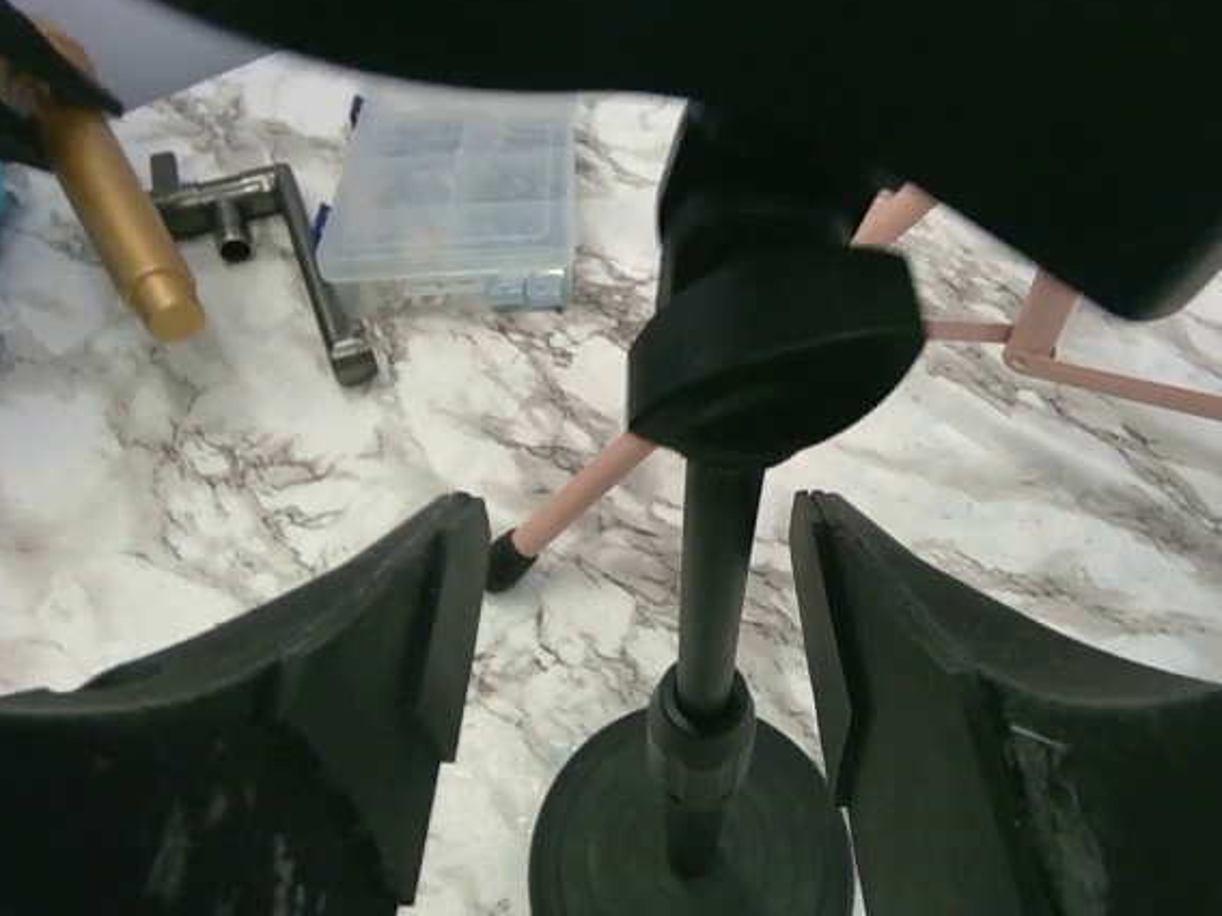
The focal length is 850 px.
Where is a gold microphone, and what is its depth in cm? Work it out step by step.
Position in the image: (126, 231)
Edge pixels: (73, 206), (132, 170)
Size in pixels = √((132 - 73)² + (206 - 170)²) = 69 px
Physical size ≈ 3.1 cm
Depth = focal length × physical size / size in pixels = 850 × 3.1 / 69 = 38.2 cm
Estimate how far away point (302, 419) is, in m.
0.422
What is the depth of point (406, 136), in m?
0.515
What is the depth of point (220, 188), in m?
0.506
